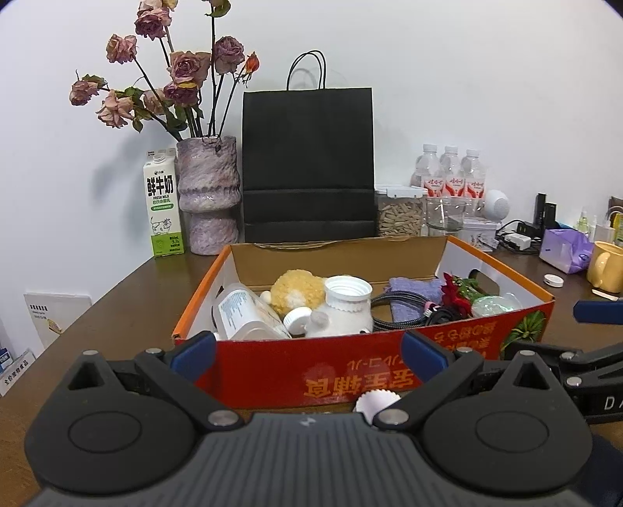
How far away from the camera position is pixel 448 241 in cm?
41.0

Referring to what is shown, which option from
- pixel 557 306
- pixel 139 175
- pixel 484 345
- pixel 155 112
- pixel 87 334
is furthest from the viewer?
pixel 139 175

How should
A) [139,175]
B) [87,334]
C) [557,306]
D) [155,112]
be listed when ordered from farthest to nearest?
[139,175]
[155,112]
[557,306]
[87,334]

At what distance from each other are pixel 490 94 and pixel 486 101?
0.029 meters

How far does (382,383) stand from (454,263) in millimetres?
259

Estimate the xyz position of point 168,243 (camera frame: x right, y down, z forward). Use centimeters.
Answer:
(-31.0, -3.7, 58.9)

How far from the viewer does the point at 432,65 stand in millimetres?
554

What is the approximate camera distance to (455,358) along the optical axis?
0.315ft

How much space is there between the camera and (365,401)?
0.193 meters

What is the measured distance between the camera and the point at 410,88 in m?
0.579

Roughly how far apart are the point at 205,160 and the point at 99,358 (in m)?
0.505

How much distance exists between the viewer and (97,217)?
2.166 ft

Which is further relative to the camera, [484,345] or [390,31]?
[390,31]

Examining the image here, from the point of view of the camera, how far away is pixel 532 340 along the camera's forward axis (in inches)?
8.32

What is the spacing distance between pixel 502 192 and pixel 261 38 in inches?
29.23

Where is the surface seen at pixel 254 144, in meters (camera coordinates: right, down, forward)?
(-0.104, -0.223, 0.521)

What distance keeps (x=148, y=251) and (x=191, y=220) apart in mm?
226

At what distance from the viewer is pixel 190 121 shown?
0.481 m

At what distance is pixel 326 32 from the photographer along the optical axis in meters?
0.530

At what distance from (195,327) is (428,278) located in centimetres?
35.3

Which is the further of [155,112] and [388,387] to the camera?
[155,112]

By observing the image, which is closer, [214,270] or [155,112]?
[214,270]

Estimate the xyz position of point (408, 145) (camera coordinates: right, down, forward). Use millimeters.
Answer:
(237, -274, 627)
